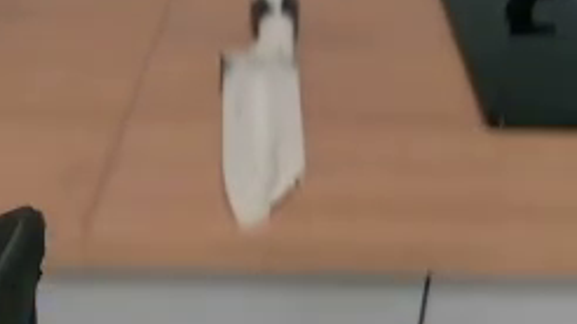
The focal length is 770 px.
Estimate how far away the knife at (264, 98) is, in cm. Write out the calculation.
Actual size ≈ 4.2 cm
Opposite edges: (222, 100), (302, 98)
Apparent size = √((302 - 222)² + (100 - 98)²) = 80 px
Depth = focal length · actual size / apparent size = 770 · 4.2 / 80 = 40.4 cm
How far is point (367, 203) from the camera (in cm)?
35.8
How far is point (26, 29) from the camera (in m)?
0.497
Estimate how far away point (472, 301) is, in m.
0.383
